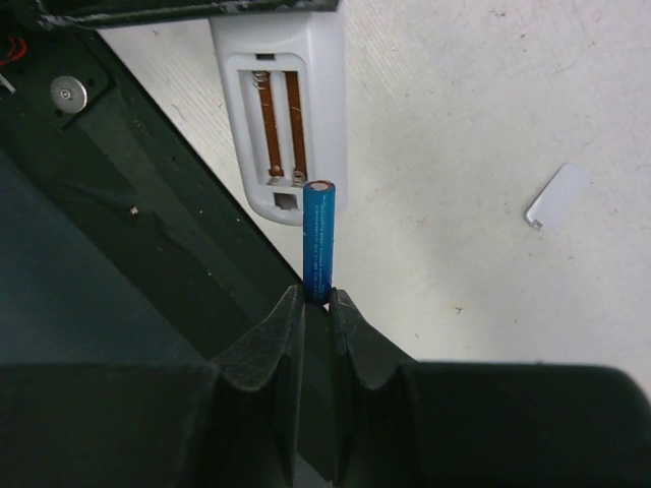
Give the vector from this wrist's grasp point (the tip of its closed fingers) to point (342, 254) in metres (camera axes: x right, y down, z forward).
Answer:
(0.021, -0.007, 0.233)

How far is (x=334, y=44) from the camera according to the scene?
125mm

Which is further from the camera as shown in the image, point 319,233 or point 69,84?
point 69,84

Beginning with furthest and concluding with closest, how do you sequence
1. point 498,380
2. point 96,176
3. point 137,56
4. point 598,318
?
point 598,318, point 96,176, point 137,56, point 498,380

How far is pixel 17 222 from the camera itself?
0.37m

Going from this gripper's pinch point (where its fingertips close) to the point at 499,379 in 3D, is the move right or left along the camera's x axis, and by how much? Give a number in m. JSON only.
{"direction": "right", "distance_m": 0.018}

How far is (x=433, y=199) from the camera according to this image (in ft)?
1.19

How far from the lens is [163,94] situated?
1.096 ft

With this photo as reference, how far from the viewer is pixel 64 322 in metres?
0.41

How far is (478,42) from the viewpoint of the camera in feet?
1.05

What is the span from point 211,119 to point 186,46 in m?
0.06

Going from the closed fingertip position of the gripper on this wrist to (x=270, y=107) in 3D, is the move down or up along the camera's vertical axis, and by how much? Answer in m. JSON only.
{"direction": "up", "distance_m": 0.067}

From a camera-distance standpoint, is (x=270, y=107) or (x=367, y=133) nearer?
(x=270, y=107)

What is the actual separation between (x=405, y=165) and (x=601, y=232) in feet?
0.66

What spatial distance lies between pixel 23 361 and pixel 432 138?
0.47 meters

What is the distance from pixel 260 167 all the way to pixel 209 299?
0.885ft

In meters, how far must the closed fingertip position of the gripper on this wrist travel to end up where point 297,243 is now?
0.23

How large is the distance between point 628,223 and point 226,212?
0.38 metres

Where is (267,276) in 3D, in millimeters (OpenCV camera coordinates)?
(-55, 32, 390)

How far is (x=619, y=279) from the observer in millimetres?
390

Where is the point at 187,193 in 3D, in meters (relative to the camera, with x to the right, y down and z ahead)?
(-0.123, -0.044, 0.363)

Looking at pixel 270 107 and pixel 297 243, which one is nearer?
pixel 270 107

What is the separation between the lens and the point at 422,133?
1.129 feet

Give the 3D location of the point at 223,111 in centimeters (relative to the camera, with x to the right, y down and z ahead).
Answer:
(-8.5, -11.1, 33.9)

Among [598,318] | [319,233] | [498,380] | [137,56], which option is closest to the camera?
[498,380]

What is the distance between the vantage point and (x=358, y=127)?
13.49 inches

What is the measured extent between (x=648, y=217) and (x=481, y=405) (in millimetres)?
447
